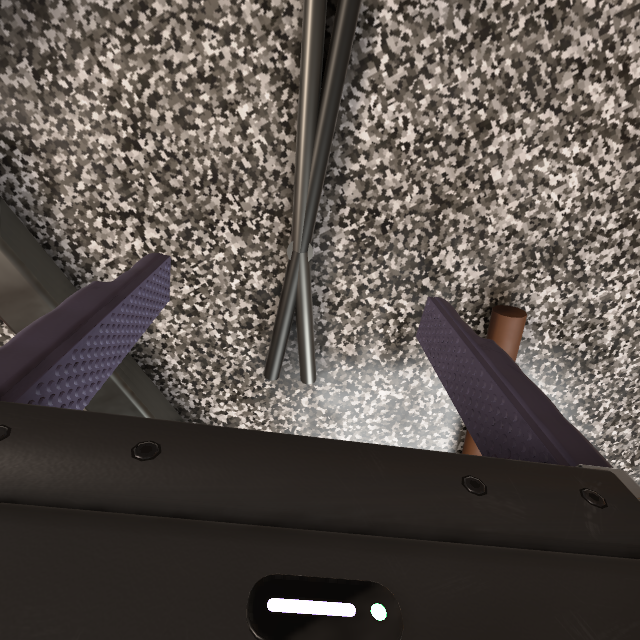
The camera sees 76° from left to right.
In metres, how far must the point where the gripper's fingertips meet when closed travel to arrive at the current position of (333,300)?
0.173

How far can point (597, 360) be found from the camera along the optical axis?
0.417 metres

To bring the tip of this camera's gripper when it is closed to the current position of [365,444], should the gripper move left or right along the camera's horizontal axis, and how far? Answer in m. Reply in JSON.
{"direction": "right", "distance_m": 0.019}

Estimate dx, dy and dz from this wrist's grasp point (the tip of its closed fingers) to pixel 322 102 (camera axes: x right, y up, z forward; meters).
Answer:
(0.012, 0.148, 0.090)

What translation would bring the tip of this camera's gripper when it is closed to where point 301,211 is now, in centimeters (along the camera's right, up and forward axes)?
(-0.5, 7.6, 11.8)

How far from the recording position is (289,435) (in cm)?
7.8

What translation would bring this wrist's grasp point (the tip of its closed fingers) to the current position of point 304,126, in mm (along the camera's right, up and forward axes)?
(-1, 132, 94)

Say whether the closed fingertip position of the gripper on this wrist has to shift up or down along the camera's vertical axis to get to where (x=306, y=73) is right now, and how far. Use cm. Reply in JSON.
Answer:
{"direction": "up", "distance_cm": 16.4}

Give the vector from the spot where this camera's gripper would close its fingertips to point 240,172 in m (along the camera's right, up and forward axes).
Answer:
(-0.054, 0.108, 0.122)

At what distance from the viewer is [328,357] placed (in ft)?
1.327

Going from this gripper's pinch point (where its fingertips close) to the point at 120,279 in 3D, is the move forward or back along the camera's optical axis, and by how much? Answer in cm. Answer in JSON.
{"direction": "back", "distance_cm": 5.0}

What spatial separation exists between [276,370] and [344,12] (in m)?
0.287

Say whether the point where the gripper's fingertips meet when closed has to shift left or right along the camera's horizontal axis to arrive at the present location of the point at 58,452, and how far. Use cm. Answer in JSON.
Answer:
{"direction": "left", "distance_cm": 3.2}

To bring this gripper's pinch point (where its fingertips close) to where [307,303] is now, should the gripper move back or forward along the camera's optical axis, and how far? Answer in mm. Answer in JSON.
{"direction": "forward", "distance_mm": 153}

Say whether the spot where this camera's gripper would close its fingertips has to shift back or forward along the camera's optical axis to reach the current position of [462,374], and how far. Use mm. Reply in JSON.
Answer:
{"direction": "back", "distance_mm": 47}

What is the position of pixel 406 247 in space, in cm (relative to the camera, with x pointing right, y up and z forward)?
(7.7, 6.4, 36.1)

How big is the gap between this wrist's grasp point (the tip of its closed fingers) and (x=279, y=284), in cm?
16.7

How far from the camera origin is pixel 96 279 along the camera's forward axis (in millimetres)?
363
